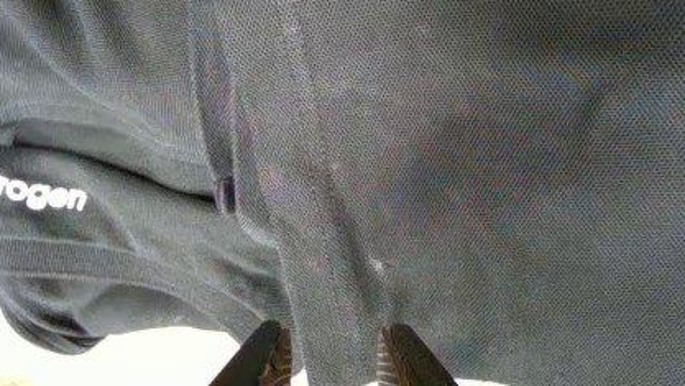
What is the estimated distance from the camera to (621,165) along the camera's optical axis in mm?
141

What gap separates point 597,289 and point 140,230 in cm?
15.9

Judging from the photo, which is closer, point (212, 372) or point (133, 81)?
point (133, 81)

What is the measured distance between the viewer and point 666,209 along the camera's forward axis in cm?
14.2

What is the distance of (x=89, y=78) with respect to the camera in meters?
0.173

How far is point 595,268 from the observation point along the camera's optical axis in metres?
0.155

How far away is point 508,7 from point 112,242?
17.2 centimetres

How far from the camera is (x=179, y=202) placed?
19.6 cm

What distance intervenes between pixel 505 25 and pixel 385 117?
4.2 cm

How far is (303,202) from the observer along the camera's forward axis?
17.2cm

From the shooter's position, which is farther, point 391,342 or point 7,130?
point 7,130

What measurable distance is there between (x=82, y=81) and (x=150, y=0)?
0.036 metres

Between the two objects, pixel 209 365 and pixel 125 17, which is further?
pixel 209 365

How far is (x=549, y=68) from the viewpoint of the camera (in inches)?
5.30

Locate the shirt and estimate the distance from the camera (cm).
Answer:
[501, 109], 14.4 cm

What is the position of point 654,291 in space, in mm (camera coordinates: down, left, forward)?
(27, -88, 152)

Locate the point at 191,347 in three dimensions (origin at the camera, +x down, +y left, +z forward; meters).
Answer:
(0.077, 0.076, 0.270)

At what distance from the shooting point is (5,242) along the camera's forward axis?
221 millimetres
